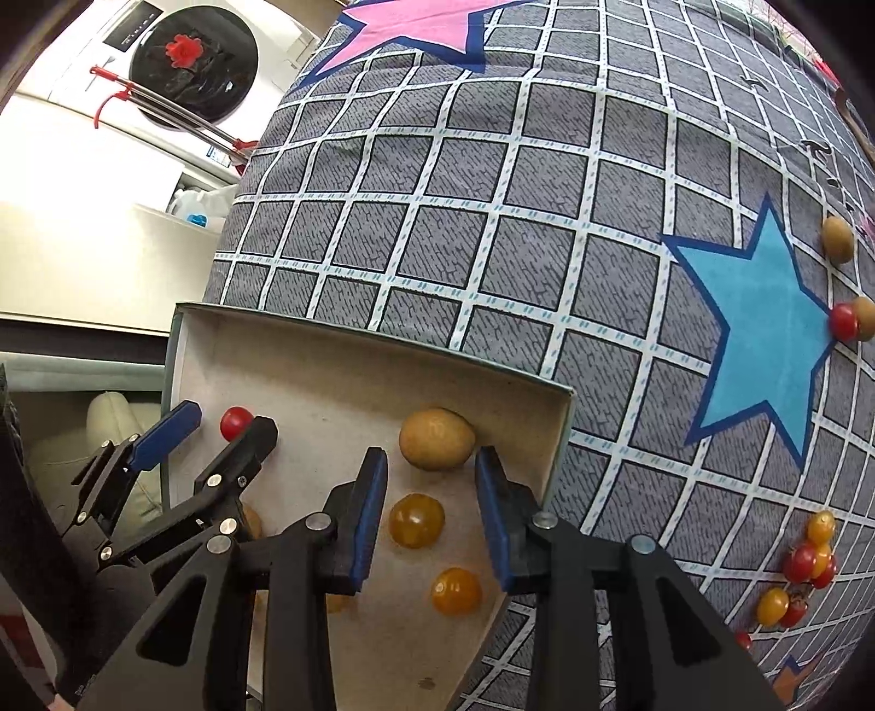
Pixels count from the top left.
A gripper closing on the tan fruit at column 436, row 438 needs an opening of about three centimetres.
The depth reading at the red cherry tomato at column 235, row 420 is sixteen centimetres.
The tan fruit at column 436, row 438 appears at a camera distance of twelve centimetres.
